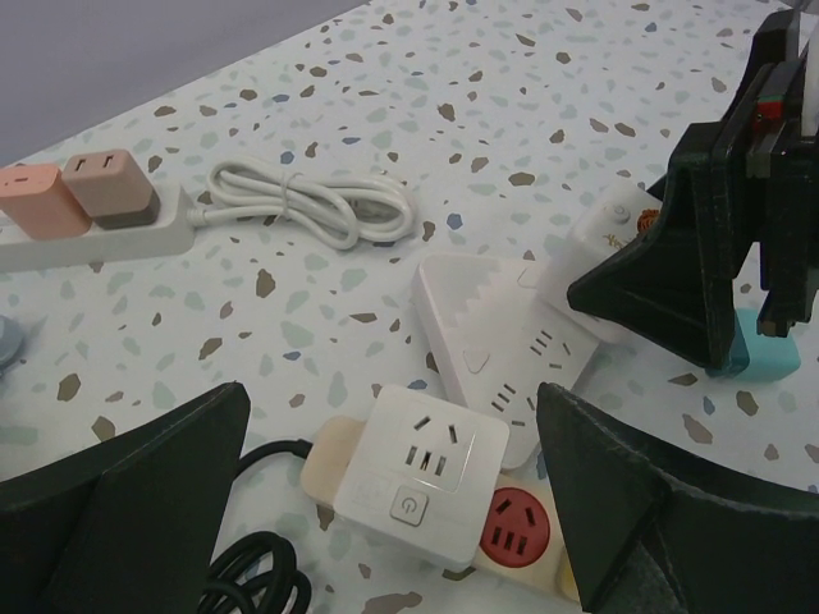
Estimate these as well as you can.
If they were matching objects, which would take up more pixels in this wrist-camera shot, the plug at pixel x=109, y=184 or the white socket face marked DELIXI at pixel x=419, y=480?

the white socket face marked DELIXI

If the plug at pixel x=109, y=184 and the white socket face marked DELIXI at pixel x=419, y=480 traded places, would the plug at pixel x=109, y=184 end up to the right or left of the white socket face marked DELIXI at pixel x=419, y=480?

right

In 'from the camera, the white socket face marked DELIXI at pixel x=419, y=480 is on the ___ of the plug at pixel x=109, y=184', which option is correct, right or left?

right

Does the white socket face marked DELIXI at pixel x=419, y=480 fail to be nearer the camera than the plug at pixel x=109, y=184?

no

